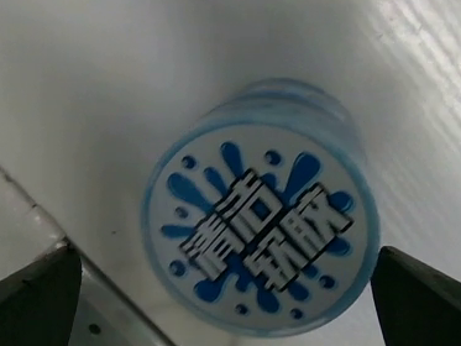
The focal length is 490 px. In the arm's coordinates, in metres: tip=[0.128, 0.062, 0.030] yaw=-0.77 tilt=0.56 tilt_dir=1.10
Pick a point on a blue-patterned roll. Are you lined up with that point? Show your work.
Blue-patterned roll: at (260, 213)
Going straight down, the gripper lands at: (224, 258)
Gap right in the picture: about 0.012 m
Gap up in the picture: about 0.022 m
Picture right, in the arm's axes = (cos(yaw), sin(yaw)) = (cos(-0.77), sin(-0.77)) = (0.718, -0.696)
Picture up, in the arm's axes = (-sin(yaw), cos(yaw)) = (0.696, 0.718)
Move = gap right * picture right + gap up * picture up = 0.012 * (0.718, -0.696) + 0.022 * (0.696, 0.718) = (0.024, 0.007) m
Goal = tip + move = (0.128, 0.062) + (0.024, 0.007) = (0.152, 0.069) m
Length of the move = sqrt(0.024^2 + 0.007^2) = 0.025 m
Lined up (within 0.02 m)? 0.025 >= 0.02, so no
